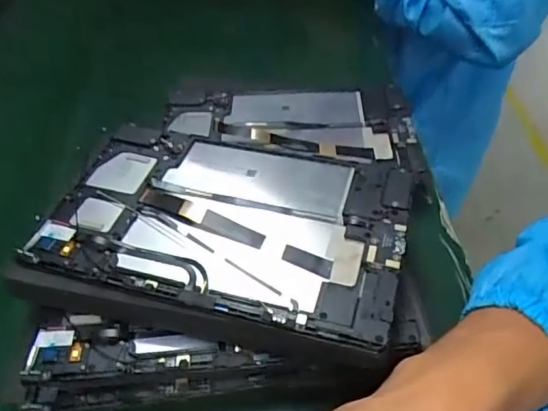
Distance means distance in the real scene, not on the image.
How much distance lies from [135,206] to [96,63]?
84.4 centimetres

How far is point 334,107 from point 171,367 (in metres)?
0.31

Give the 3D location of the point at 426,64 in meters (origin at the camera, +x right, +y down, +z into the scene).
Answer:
(0.216, -0.198, 0.727)

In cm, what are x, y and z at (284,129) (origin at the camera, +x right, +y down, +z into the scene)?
(1.0, -7.2, 49.2)

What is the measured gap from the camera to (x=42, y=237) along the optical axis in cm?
34.8

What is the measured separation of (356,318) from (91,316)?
170 mm

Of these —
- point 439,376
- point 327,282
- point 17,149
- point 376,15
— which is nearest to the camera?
point 439,376

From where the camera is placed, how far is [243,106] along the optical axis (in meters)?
0.52

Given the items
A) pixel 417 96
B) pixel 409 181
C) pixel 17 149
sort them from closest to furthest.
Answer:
pixel 409 181
pixel 417 96
pixel 17 149

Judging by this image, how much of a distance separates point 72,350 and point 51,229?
8.4 cm

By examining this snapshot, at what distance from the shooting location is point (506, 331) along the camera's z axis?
0.29 m

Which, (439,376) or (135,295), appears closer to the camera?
(439,376)

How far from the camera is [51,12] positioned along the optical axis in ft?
3.31

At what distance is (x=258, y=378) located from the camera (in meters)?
0.32

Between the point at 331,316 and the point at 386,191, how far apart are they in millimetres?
110

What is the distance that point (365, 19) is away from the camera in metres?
0.74

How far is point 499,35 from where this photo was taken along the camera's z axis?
602 mm

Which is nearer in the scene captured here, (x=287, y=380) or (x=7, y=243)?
(x=287, y=380)

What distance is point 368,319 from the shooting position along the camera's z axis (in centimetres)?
29.5

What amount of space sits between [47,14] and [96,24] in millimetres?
104

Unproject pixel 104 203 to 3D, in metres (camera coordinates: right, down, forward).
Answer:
(-0.123, -0.002, 0.374)

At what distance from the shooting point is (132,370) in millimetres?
310

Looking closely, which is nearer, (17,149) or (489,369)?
(489,369)
